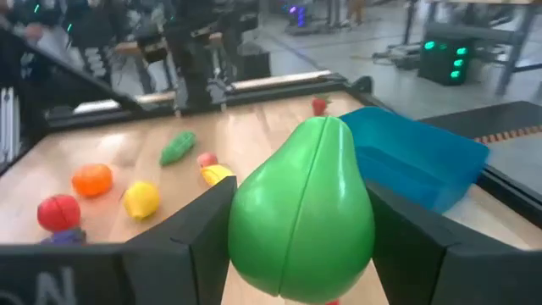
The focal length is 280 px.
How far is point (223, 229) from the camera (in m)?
0.081
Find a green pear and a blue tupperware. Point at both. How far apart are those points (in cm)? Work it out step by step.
Green pear: at (301, 237), depth ≈ 7.6 cm
Blue tupperware: at (424, 161), depth ≈ 39.9 cm
Difference across the image ≈ 21.6 cm
Depth difference = 39.9 − 7.6 = 32.3 cm
Distance = √(difference across the image² + depth difference²) = √(21.6² + 32.3²) = 38.9 cm
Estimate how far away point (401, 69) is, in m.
3.649
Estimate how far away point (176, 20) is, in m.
0.386
